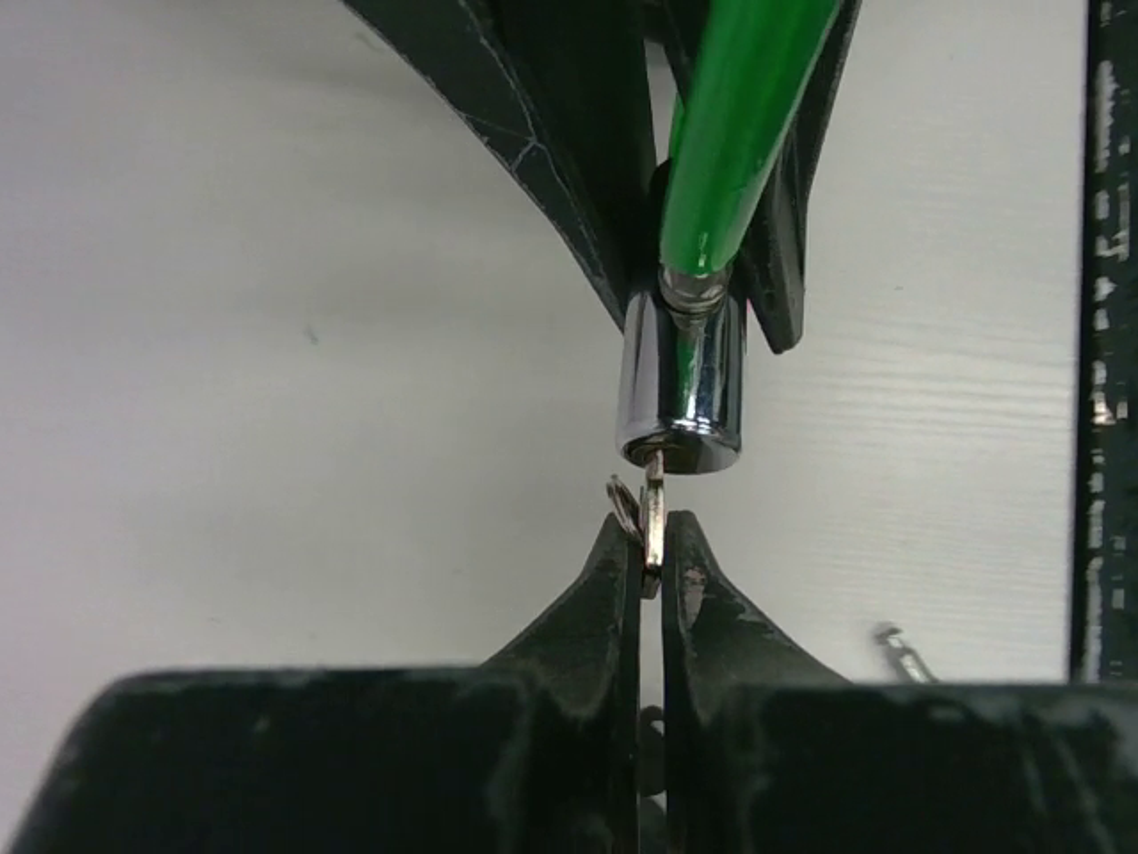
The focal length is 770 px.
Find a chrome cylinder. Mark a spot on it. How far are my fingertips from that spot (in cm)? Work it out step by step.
Where the fingertips would meet: at (656, 526), depth ≈ 14.9 cm
Chrome cylinder: at (683, 347), depth ≈ 12.6 cm
Forward = object depth - fingertip depth = 12.6 - 14.9 = -2.3 cm
Right of the fingertips ≈ 0.5 cm
Down from the fingertips ≈ -3.2 cm
Distance = sqrt(forward^2 + right^2 + down^2) = sqrt((-2.3)^2 + 0.5^2 + (-3.2)^2) = 4.0 cm
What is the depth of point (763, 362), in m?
0.30
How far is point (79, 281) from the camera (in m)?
0.34
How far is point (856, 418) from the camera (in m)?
0.29
